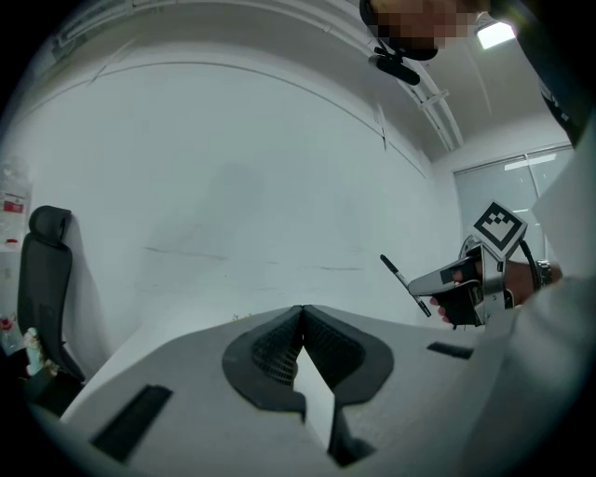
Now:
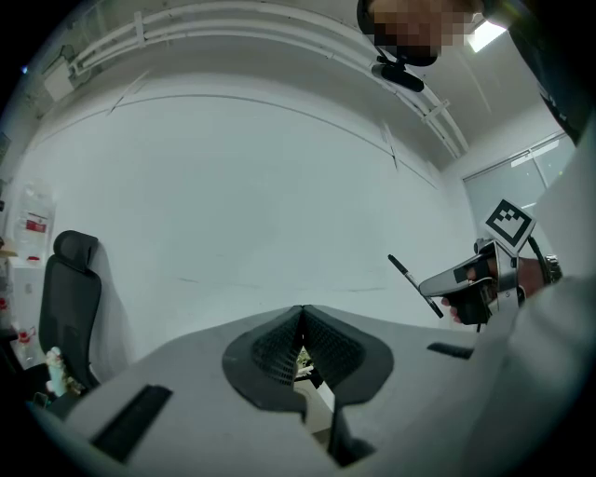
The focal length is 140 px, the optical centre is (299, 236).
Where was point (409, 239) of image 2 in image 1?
[391, 223]
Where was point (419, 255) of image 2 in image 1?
[401, 240]
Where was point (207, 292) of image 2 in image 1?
[171, 262]
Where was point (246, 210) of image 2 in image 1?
[215, 176]
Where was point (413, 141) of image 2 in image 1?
[407, 128]
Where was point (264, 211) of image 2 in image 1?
[234, 177]
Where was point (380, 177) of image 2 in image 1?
[366, 156]
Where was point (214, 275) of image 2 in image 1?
[178, 244]
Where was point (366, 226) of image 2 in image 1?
[346, 203]
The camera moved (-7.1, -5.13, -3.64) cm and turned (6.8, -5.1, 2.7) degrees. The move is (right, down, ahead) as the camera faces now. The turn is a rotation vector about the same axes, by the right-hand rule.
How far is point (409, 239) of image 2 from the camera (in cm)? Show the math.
Match in image 1: (391, 223)
Lens distortion: too large to triangulate
Depth: about 90.8 cm
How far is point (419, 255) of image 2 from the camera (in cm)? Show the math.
Match in image 1: (401, 240)
Lens distortion: too large to triangulate
Depth: about 92.7 cm
